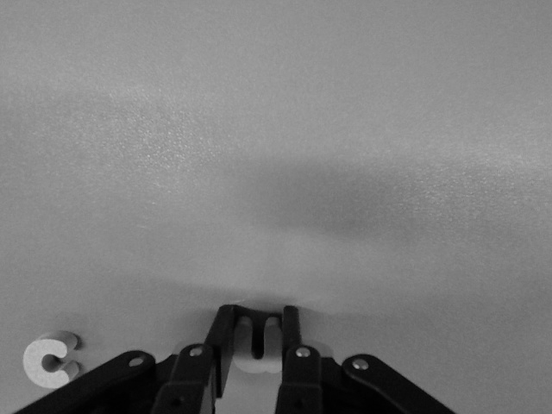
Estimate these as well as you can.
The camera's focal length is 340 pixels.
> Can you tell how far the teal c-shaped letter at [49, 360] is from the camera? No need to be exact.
The depth is 157 mm.
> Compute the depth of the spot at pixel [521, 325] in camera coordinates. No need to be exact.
Looks like 157 mm.
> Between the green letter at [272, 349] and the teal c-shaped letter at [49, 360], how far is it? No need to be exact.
Roughly 107 mm.
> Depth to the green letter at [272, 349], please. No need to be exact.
Estimated at 147 mm.
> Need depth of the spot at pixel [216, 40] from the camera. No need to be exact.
141 mm or so.
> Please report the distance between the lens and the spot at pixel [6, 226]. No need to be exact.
Its depth is about 153 mm.
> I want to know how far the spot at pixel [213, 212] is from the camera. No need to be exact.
I'd estimate 151 mm.
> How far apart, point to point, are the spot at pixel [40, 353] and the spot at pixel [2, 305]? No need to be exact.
Looks like 31 mm.
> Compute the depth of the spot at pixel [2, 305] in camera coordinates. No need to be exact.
I'd say 159 mm.
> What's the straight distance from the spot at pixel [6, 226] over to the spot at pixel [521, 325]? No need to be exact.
That's roughly 246 mm.
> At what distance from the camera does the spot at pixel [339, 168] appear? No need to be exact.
The depth is 148 mm.
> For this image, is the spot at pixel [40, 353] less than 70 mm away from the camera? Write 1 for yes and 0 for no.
0
